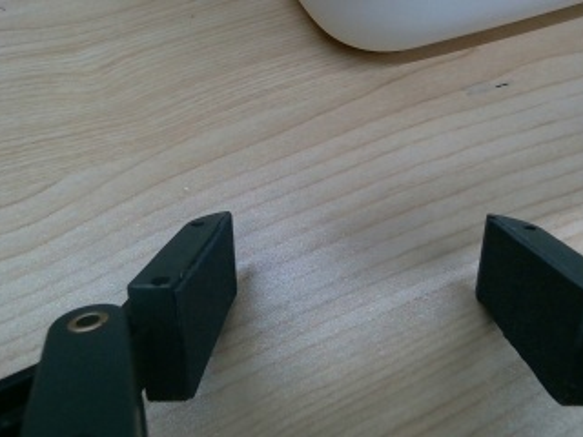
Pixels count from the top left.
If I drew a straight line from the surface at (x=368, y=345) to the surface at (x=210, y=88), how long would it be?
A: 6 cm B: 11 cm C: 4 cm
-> B
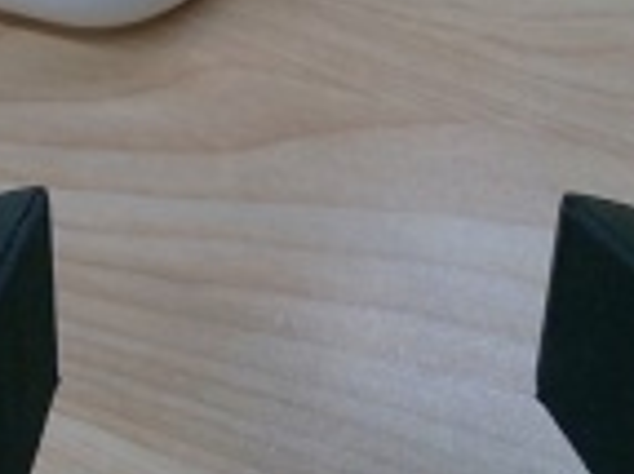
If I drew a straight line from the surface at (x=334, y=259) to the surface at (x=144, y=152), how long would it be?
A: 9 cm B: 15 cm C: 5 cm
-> C
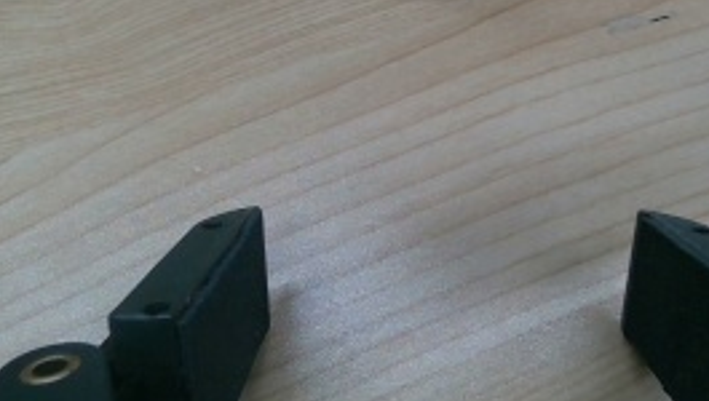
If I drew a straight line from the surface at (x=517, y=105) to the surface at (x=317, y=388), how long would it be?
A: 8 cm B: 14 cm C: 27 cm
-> A
